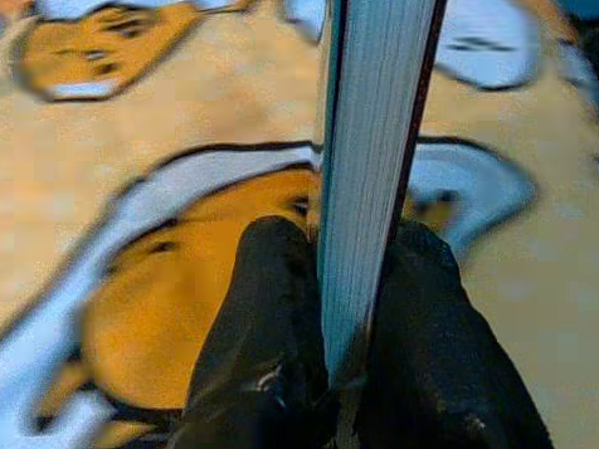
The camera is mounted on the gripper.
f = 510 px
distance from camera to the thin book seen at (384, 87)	6.1 centimeters
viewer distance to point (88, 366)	19.2 centimeters
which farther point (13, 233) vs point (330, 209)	point (13, 233)
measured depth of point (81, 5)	38.4 centimeters
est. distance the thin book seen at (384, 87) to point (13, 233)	22.5 centimeters
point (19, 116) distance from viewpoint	29.7 centimeters
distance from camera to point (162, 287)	20.9 centimeters
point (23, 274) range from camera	21.9 centimeters
